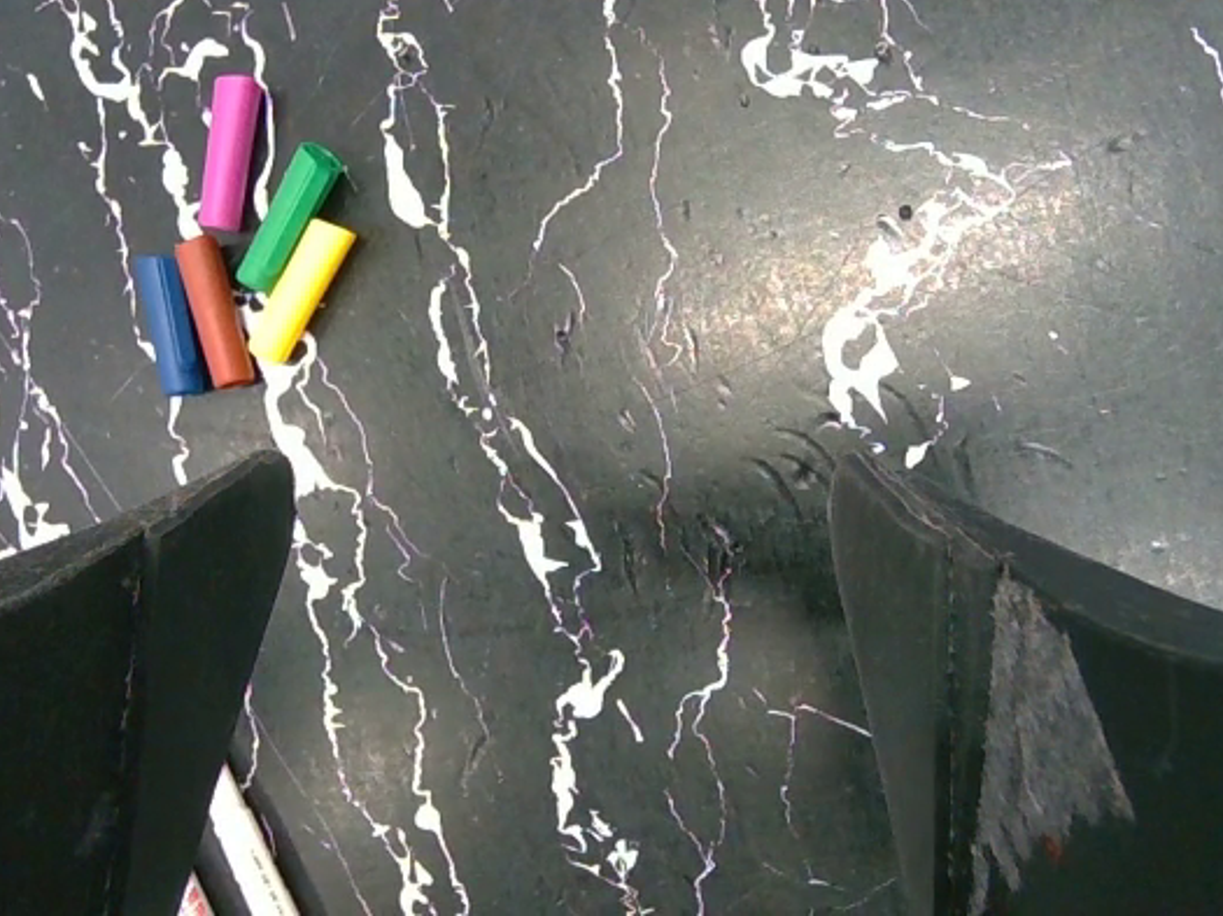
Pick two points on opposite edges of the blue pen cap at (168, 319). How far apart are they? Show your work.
Real size ≈ 3.9 cm
Opposite edges: (153, 257), (187, 393)
Size in pixels = √((187 − 153)² + (393 − 257)²) = 140 px
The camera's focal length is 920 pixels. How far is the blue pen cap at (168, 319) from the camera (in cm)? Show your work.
Depth = focal length × real size ÷ size in pixels = 920 × 3.9 ÷ 140 = 25.6 cm
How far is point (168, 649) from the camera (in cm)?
10.3
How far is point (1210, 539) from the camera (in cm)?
19.0
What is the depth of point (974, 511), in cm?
11.4
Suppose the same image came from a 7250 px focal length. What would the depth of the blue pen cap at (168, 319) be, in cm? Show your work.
Depth = focal length × real size ÷ size in pixels = 7250 × 3.9 ÷ 140 = 202.0 cm
